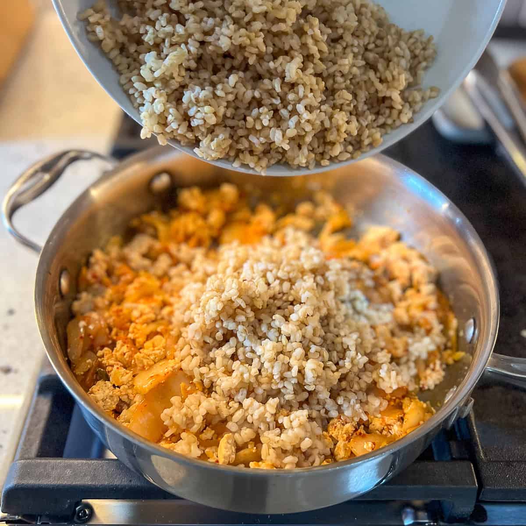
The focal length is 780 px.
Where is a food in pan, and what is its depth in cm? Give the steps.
Pixel: (260, 332)
Edges: (73, 319), (462, 354)
Apparent size = √((462 - 73)² + (354 - 319)²) = 391 px
Real size ≈ 24.0 cm
Depth = focal length · real size / apparent size = 780 · 24.0 / 391 = 47.9 cm
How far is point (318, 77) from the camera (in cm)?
45.1
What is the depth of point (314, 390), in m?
0.456
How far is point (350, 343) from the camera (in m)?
0.471
